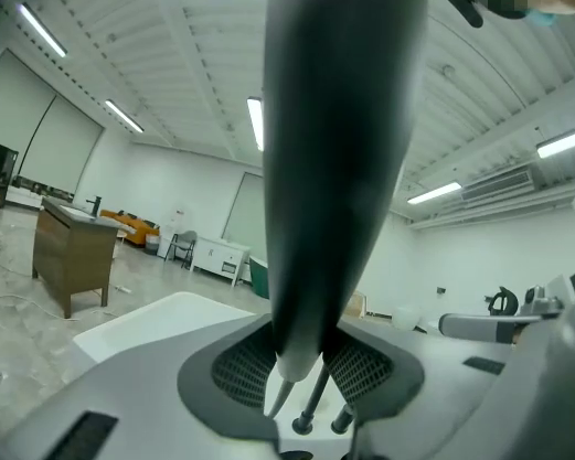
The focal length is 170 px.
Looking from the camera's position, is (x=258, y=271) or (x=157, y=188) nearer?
(x=258, y=271)

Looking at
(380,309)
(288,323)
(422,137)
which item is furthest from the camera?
(380,309)

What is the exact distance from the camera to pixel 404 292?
377.3 cm

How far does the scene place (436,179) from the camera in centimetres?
231.6

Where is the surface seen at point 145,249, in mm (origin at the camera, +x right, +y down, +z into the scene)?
(-3307, 441, 3242)

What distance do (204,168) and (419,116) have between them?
4568 mm

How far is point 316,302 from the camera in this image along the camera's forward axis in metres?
0.088

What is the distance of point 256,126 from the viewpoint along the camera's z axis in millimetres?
2250

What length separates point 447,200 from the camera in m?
2.706

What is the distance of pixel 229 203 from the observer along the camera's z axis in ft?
13.111

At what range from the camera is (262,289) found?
3160 millimetres

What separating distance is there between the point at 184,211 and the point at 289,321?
4616mm

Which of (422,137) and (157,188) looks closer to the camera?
(422,137)

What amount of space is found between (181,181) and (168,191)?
44.4 centimetres

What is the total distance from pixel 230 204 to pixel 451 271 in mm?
5339

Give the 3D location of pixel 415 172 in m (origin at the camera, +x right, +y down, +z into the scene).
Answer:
(2.300, -1.063, 2.456)

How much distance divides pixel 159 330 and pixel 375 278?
4.396 meters

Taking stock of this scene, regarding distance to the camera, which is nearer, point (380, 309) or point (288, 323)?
point (288, 323)

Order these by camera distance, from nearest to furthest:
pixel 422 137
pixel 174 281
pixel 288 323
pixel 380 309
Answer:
1. pixel 288 323
2. pixel 422 137
3. pixel 174 281
4. pixel 380 309

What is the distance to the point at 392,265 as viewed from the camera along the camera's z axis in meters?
3.889

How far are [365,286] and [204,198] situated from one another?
182.34 inches

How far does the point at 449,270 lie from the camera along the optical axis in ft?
8.644

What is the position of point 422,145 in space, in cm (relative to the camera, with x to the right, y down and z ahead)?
(192.0, -125.2, 183.2)
